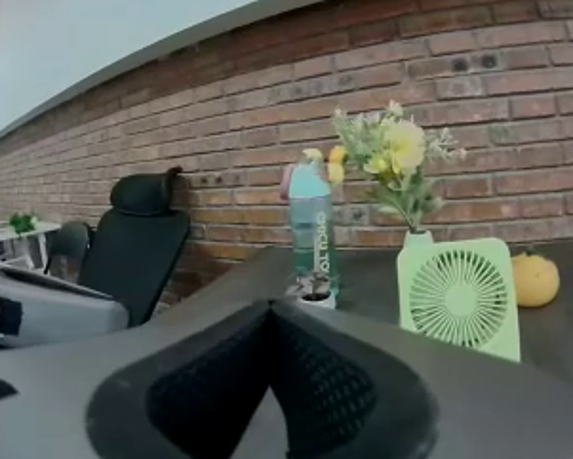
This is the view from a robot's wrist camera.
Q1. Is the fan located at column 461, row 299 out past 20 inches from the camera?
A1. No

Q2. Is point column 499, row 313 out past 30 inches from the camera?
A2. No

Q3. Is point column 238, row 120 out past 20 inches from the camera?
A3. Yes

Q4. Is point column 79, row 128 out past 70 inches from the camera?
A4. No

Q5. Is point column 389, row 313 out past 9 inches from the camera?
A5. Yes

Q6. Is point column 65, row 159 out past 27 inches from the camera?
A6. Yes

